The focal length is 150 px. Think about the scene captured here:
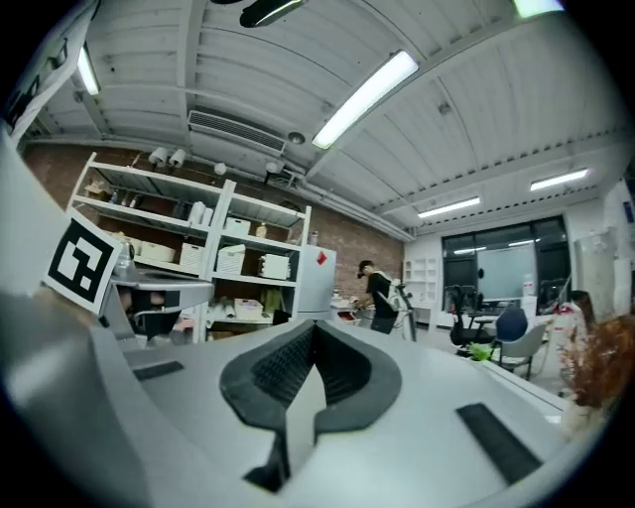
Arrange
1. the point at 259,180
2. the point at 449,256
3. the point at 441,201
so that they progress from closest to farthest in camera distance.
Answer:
the point at 259,180 → the point at 441,201 → the point at 449,256

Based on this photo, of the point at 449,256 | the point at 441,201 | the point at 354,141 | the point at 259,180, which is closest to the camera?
the point at 354,141

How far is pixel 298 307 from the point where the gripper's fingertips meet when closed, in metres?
1.742

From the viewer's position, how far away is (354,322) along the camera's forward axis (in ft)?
6.498

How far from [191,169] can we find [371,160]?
2661mm

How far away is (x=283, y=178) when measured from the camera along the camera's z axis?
2.285 meters

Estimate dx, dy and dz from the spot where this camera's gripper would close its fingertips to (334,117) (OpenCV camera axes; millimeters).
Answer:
(165, -1211, 986)

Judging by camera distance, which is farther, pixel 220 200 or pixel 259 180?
pixel 259 180

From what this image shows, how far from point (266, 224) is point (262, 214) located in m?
0.311

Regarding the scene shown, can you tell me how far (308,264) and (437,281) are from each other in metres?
3.527

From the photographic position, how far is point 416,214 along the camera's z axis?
10.829 feet

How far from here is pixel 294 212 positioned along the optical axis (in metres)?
1.764

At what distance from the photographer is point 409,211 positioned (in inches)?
127.55

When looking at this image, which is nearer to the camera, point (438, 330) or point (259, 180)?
point (259, 180)

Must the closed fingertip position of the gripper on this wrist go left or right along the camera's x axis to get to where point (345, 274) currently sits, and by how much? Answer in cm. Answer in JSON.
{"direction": "right", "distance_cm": 57.7}

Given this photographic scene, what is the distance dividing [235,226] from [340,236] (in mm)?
2052

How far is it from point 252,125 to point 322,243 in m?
2.152

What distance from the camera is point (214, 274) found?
49.09 inches

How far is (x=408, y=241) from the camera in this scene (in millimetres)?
4195

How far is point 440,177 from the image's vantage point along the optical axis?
1958 mm

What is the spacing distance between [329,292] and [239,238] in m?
1.306

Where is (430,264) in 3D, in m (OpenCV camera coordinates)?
(3.003, 0.460, 3.442)

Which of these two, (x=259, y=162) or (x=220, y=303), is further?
(x=259, y=162)

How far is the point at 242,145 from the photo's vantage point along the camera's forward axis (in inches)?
62.13

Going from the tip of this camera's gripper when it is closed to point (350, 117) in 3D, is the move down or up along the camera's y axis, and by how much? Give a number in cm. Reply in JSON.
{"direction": "up", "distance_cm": 120.1}

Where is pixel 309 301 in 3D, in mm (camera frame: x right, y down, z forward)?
(-101, 667, 1792)

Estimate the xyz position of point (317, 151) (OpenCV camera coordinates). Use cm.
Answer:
(1.1, -137.5, 194.4)
